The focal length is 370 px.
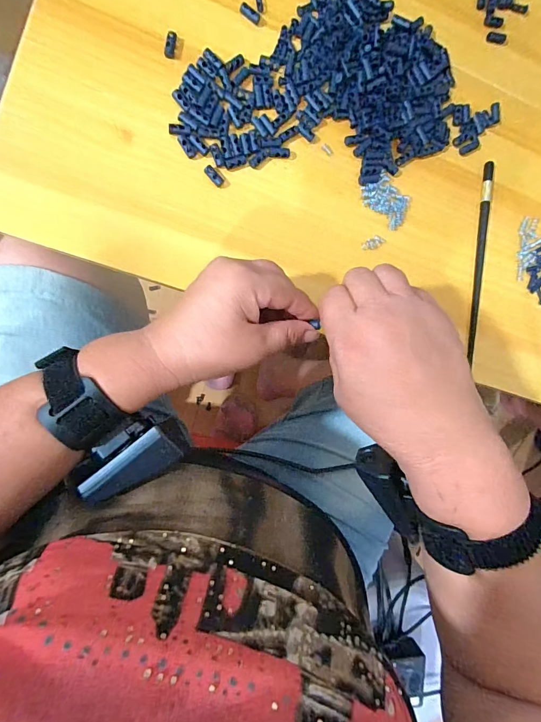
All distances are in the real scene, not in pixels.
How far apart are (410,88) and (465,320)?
0.725 feet

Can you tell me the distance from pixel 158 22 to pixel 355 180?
20.7 centimetres

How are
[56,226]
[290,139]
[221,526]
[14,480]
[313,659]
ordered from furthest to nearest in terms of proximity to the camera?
1. [290,139]
2. [56,226]
3. [221,526]
4. [14,480]
5. [313,659]

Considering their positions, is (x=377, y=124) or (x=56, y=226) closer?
(x=56, y=226)

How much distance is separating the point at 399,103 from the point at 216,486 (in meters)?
0.367

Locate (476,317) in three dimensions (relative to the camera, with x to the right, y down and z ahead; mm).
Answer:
(202, -43, 370)

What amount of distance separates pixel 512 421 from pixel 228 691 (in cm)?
99.3

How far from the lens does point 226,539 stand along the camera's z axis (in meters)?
0.230

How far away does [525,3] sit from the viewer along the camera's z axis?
36.4 cm

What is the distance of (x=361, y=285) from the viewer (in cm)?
22.8

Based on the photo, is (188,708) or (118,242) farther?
(118,242)

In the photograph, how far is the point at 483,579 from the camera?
213mm

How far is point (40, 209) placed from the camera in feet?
0.948

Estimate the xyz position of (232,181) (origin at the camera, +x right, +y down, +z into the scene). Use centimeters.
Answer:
(-3.3, -15.4, 31.7)

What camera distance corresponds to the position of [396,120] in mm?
340

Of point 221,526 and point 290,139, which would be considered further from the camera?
point 290,139

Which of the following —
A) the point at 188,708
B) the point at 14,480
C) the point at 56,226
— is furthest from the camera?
the point at 56,226

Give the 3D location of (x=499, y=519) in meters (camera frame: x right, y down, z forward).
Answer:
(0.121, 0.083, 0.202)

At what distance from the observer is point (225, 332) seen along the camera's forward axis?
230 mm

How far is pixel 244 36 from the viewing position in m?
0.311

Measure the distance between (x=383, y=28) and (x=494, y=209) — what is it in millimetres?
195

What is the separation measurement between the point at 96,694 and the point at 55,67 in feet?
1.291

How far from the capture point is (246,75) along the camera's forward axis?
31.4 cm
